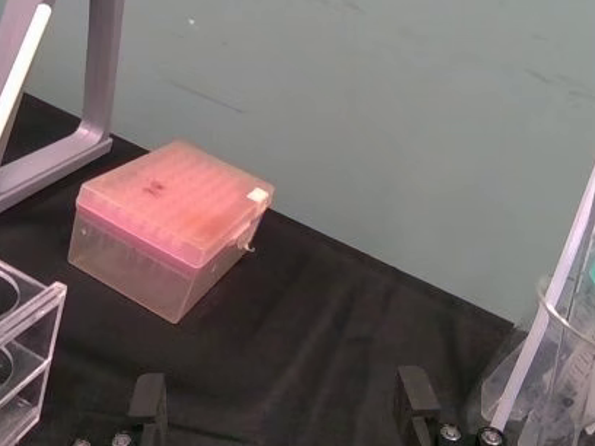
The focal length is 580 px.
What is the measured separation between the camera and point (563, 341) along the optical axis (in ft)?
1.006

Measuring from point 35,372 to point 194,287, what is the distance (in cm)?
11.0

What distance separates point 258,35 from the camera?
715 mm

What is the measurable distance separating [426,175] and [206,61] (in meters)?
0.321

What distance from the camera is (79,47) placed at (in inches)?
30.89

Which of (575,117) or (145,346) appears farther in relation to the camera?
(575,117)

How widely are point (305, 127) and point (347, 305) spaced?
38.0 cm

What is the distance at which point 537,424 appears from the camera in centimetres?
32.3

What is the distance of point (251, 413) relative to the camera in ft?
0.975

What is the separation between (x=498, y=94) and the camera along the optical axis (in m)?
0.676

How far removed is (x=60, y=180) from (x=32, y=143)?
0.061 metres

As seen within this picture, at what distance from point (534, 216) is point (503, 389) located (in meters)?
0.430

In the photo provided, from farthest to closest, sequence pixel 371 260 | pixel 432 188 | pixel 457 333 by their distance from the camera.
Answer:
pixel 432 188 > pixel 371 260 > pixel 457 333

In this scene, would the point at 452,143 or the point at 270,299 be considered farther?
the point at 452,143

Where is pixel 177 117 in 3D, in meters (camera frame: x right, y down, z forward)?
(-0.169, -0.148, 0.787)

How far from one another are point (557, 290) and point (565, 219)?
43.4 cm

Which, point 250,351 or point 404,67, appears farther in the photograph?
point 404,67

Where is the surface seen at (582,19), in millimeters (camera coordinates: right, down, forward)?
(305, -219, 628)

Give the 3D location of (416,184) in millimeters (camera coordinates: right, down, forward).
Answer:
(149, -50, 741)

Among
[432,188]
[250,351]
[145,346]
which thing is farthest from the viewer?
[432,188]

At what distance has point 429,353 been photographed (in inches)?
15.84

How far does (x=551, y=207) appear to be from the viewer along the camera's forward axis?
2.347 ft

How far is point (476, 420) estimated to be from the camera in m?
0.349
